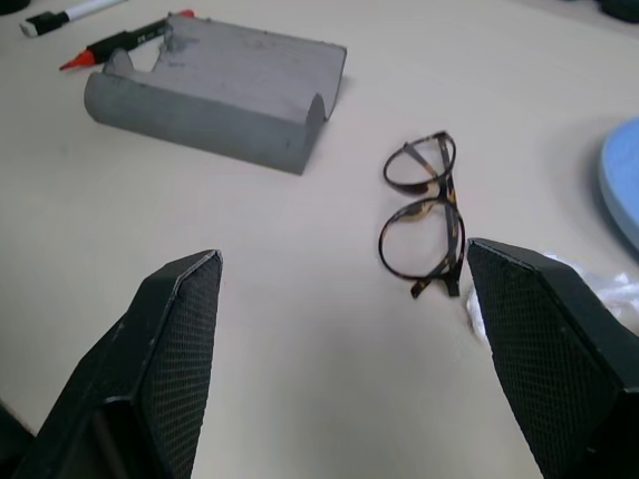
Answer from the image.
Compared with the spot at pixel (341, 183), the spot at pixel (131, 52) is farther from the lens by 0.07 meters.
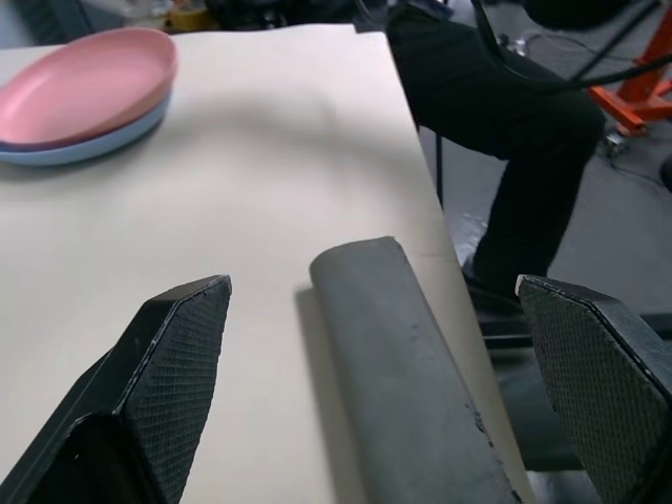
Compared with the spot at pixel (187, 376), the spot at pixel (373, 188) is farther from the lens by 0.26 meters.
